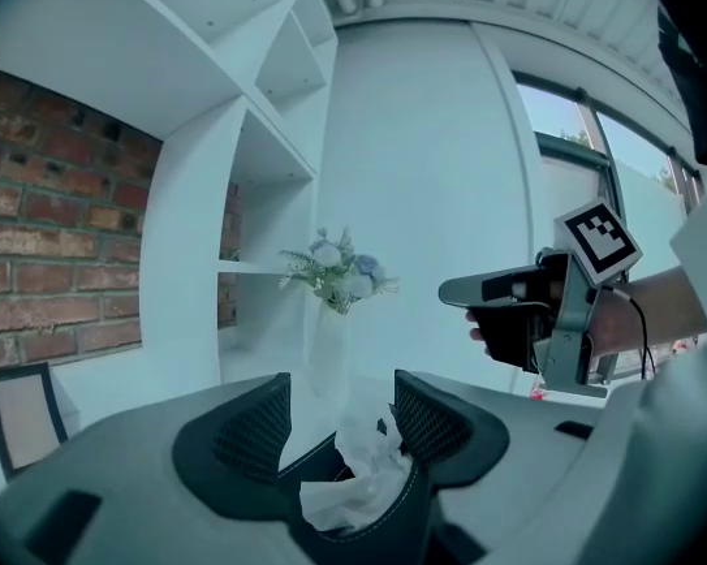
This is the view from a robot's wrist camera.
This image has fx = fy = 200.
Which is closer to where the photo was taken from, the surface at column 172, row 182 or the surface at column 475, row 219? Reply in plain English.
Looking at the surface at column 172, row 182 and the surface at column 475, row 219, the camera sits closer to the surface at column 172, row 182.
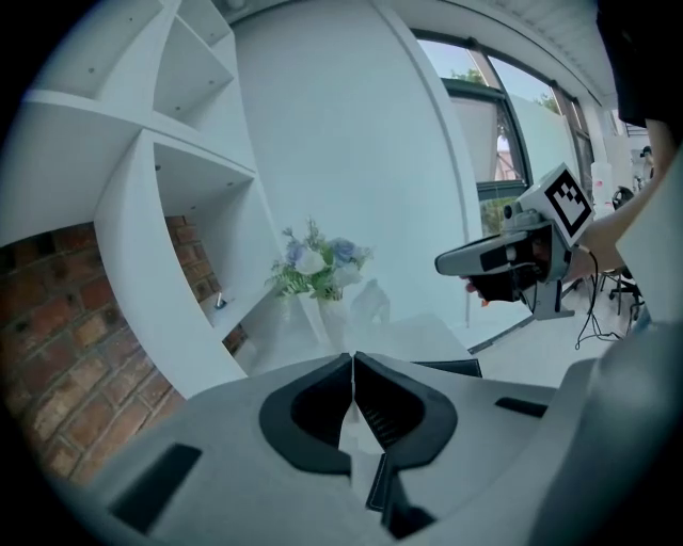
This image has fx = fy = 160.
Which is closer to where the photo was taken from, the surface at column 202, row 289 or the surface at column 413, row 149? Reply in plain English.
Looking at the surface at column 202, row 289 and the surface at column 413, row 149, the camera sits closer to the surface at column 202, row 289.
